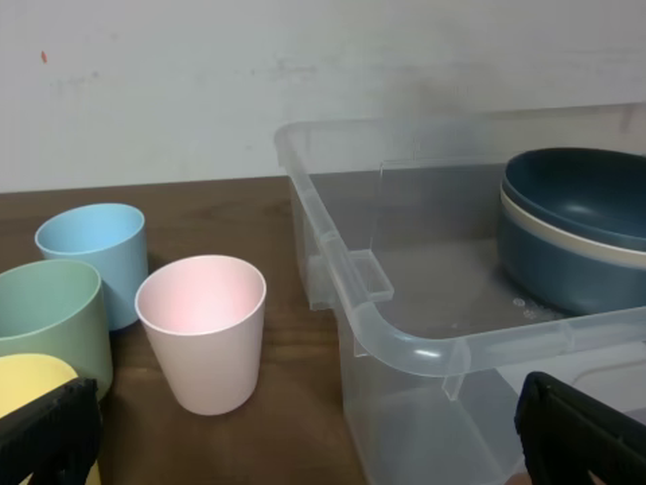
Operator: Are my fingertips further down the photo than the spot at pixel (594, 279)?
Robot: yes
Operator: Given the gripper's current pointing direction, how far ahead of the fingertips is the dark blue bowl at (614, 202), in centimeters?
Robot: 29.4
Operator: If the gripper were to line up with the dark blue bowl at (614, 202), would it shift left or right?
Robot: right
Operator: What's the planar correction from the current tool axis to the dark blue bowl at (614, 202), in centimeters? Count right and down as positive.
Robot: [28.1, 6.5]
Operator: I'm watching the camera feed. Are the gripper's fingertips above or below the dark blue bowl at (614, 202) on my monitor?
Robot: below
